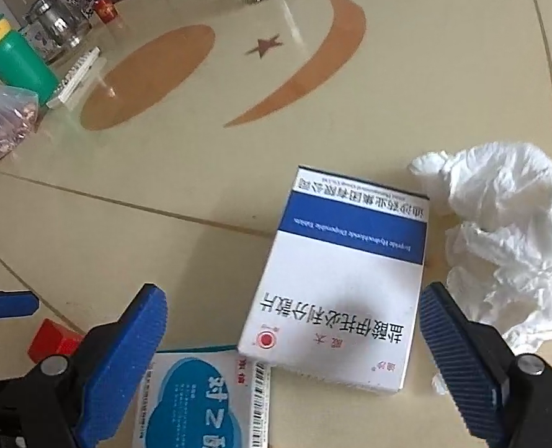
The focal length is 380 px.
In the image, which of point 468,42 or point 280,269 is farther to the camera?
point 468,42

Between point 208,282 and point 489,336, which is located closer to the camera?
point 489,336

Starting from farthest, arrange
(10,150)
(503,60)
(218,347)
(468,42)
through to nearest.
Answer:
(10,150) → (468,42) → (503,60) → (218,347)

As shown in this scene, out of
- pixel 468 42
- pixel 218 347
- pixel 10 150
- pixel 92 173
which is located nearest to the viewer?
pixel 218 347

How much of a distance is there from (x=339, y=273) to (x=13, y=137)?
601 millimetres

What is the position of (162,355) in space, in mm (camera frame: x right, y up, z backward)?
(-53, -62, -165)

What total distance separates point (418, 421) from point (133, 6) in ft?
2.897

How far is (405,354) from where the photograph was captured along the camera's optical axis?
0.128 m

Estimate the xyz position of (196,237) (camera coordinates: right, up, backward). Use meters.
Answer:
(-0.048, -0.008, -0.230)

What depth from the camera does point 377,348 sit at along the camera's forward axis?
0.427 feet

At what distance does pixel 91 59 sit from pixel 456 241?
628mm

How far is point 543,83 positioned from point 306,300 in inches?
7.76

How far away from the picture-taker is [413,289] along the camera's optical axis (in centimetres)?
14.0

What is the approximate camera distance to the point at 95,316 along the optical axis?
9.02 inches

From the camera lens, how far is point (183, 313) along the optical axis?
0.668ft

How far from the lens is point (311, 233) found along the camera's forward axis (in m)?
0.152

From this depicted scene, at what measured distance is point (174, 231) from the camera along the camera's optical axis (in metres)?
0.241

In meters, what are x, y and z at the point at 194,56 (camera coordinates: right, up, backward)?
(-0.092, 0.182, -0.385)

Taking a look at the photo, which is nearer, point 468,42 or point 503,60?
point 503,60

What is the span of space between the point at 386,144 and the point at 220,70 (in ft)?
0.660

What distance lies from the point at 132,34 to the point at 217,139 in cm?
43.0

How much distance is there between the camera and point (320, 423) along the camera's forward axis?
0.144 m

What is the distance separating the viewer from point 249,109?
28.2 centimetres
